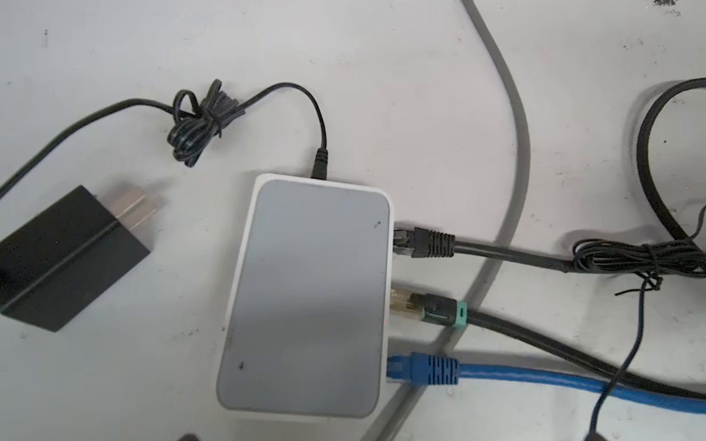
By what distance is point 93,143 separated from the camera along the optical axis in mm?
222

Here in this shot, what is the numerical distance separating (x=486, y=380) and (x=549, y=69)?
0.713 feet

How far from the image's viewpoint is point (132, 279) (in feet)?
0.629

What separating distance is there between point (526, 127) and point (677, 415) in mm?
174

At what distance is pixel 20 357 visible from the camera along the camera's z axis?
6.89 inches

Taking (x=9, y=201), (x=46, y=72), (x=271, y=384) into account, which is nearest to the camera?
(x=271, y=384)

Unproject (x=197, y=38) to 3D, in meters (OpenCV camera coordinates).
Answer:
(-0.098, -0.110, 0.260)

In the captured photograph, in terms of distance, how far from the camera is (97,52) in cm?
24.9

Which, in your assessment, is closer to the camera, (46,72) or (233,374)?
(233,374)

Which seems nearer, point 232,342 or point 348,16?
point 232,342

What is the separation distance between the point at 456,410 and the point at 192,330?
12.8 cm

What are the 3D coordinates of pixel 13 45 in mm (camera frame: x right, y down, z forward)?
(-197, -96, 247)

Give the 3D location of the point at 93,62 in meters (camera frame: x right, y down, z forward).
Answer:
(-0.153, -0.088, 0.245)

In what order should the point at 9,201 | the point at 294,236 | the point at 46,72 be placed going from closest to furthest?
the point at 294,236 < the point at 9,201 < the point at 46,72

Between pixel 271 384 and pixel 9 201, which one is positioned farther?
pixel 9 201

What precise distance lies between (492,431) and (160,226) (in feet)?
0.618

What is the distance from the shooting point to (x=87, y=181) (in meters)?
0.212

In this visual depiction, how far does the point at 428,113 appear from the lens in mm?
247

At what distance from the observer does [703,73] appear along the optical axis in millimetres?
287

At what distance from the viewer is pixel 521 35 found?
0.286 meters

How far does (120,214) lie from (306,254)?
83 mm

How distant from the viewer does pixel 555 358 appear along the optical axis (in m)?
0.186
